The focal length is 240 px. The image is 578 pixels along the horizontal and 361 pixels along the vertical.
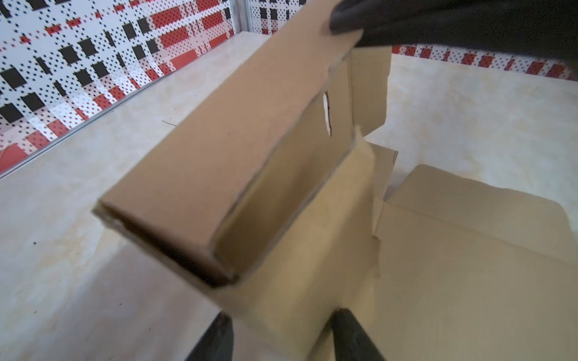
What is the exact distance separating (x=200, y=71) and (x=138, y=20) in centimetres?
13.3

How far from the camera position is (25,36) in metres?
0.32

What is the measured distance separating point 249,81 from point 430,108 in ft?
1.15

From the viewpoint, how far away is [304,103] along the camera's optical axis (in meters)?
0.07

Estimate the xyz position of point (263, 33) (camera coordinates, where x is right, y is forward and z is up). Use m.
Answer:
(-0.068, 0.650, 0.370)

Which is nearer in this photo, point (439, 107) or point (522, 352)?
point (522, 352)

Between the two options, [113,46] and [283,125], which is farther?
[113,46]

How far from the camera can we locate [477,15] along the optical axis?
0.07m

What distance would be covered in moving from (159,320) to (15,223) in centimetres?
20.8

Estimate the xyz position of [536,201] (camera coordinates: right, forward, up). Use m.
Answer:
(0.243, 0.238, -0.019)

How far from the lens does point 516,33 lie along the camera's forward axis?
6.6 cm

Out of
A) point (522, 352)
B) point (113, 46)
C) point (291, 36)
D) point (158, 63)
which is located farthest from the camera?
point (158, 63)

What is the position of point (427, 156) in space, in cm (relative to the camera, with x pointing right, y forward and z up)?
(16.4, 28.8, 2.6)

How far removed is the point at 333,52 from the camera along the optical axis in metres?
0.09

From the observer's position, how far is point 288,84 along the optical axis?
8.1cm

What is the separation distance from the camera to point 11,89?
323 millimetres

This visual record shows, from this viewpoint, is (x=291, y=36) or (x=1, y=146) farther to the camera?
(x=1, y=146)

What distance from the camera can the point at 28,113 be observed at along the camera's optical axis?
346 millimetres

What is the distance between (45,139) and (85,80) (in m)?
0.11

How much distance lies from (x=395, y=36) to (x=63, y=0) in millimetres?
491

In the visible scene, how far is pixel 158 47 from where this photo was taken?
0.48 meters

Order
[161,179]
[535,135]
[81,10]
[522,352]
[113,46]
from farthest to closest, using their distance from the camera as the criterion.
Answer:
[113,46]
[81,10]
[535,135]
[522,352]
[161,179]

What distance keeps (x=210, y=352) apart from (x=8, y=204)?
35.1cm
